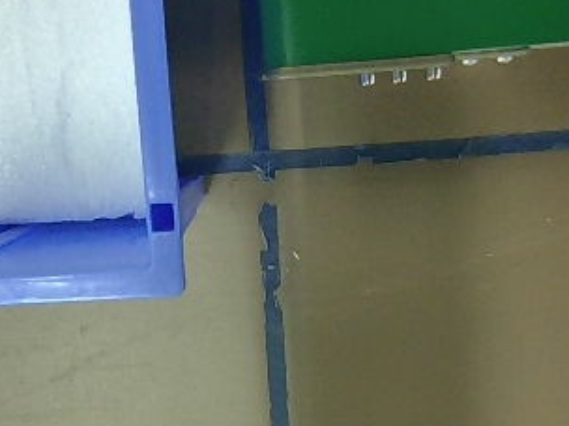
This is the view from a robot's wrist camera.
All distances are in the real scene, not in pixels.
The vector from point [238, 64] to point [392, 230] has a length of 12 centimeters.
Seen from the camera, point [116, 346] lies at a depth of 46 centimeters.
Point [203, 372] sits 46 centimeters from the camera.
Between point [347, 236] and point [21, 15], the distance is 19 centimeters.
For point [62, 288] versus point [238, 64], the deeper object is point [238, 64].
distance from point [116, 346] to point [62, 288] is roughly 15 centimeters
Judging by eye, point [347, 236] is 46 centimeters from the camera.
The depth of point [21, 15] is 41 centimeters.
